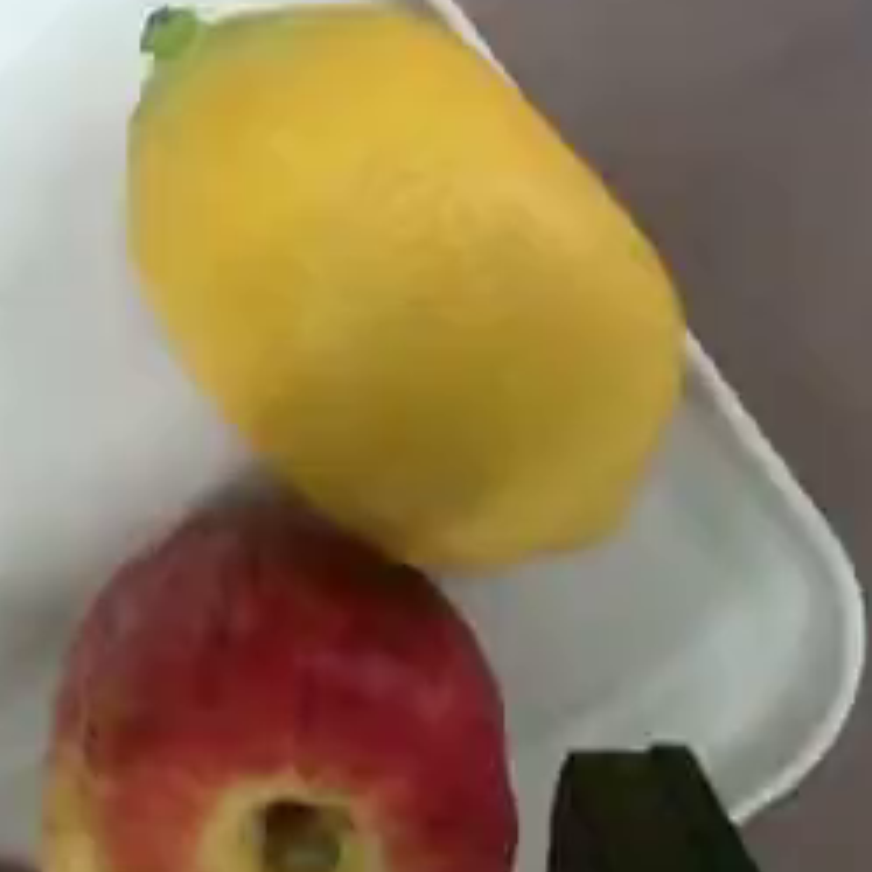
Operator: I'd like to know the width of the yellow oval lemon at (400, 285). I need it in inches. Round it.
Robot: approx. 2 inches
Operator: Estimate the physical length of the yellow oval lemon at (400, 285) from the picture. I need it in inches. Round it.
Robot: approx. 4 inches
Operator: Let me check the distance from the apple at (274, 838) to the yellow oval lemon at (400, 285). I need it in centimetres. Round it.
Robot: approx. 8 centimetres
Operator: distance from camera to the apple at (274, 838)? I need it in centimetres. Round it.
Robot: approx. 18 centimetres
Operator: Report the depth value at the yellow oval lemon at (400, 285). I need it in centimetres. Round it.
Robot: approx. 16 centimetres
